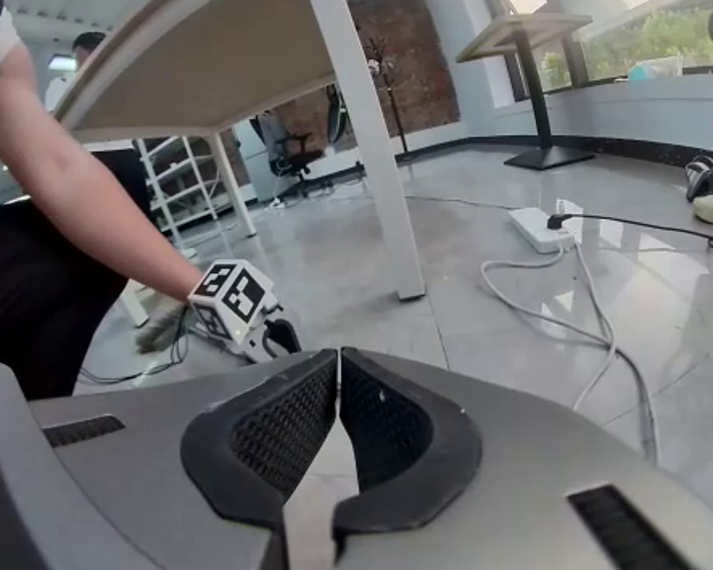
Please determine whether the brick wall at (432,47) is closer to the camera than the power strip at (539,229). Nope.
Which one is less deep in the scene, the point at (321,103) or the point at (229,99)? point at (229,99)
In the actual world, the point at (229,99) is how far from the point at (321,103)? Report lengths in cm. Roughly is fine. 264
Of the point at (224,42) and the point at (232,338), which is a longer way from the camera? point at (224,42)
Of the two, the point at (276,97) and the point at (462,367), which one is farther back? point at (276,97)
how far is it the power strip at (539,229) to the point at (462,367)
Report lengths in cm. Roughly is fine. 36
